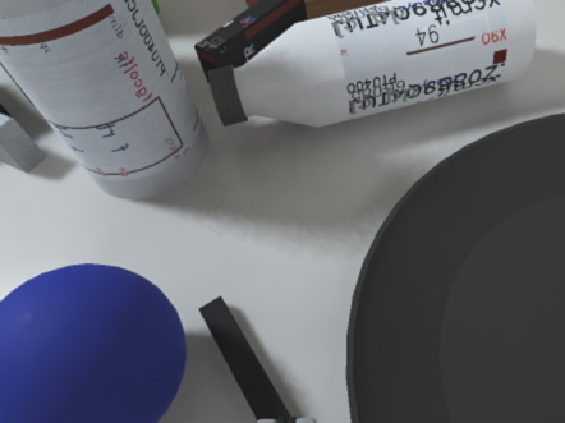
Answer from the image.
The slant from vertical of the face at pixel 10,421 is 40°.
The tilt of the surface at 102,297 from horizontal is 36°.
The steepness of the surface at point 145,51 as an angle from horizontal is 90°.
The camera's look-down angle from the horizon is 50°.
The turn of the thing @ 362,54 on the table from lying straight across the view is 9°.
